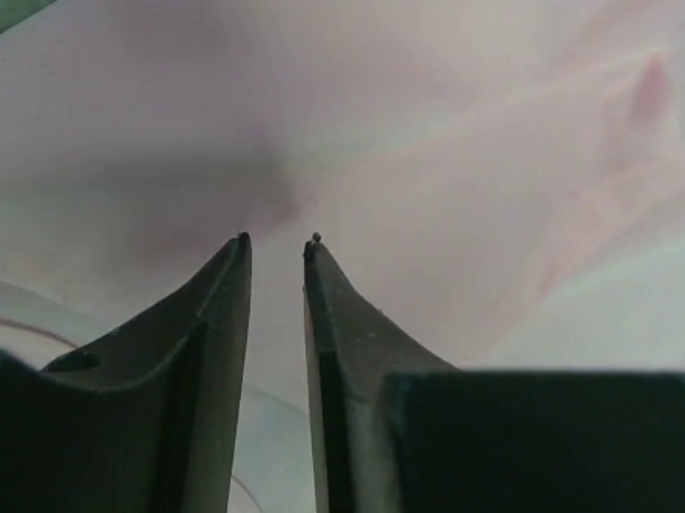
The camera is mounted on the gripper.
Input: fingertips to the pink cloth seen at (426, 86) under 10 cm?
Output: Yes.
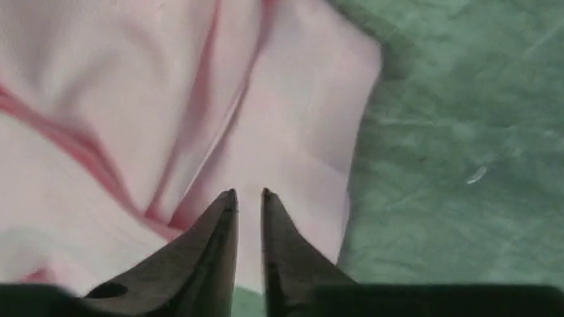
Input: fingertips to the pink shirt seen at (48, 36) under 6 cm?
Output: No.
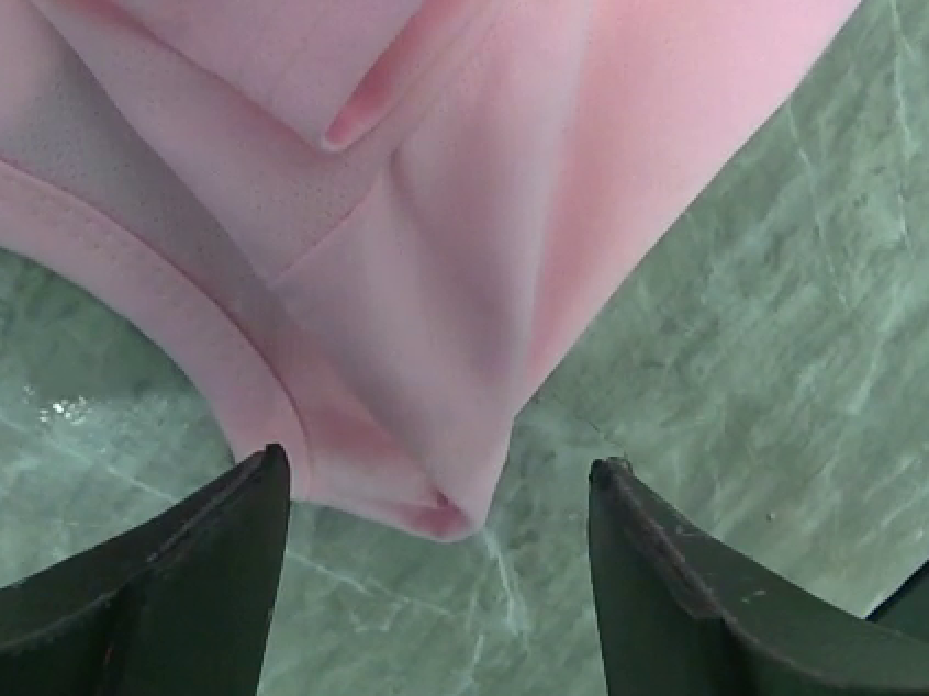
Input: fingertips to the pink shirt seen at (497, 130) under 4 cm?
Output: No.
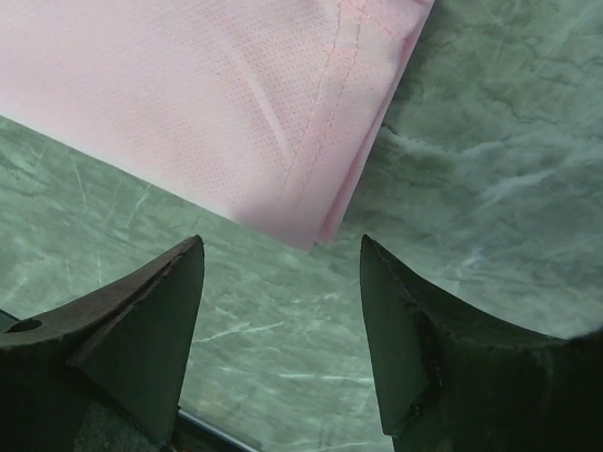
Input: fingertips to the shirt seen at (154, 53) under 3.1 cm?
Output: No.
